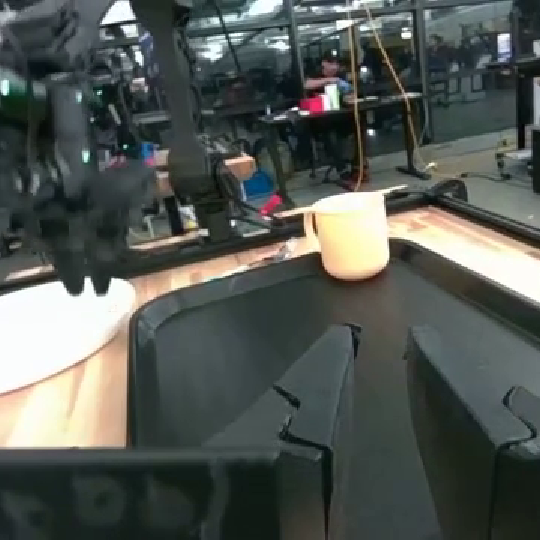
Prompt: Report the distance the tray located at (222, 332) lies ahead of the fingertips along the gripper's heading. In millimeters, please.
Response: 365 millimeters

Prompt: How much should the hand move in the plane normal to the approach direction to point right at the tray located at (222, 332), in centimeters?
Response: Left 13.9 centimeters, down 19.0 centimeters

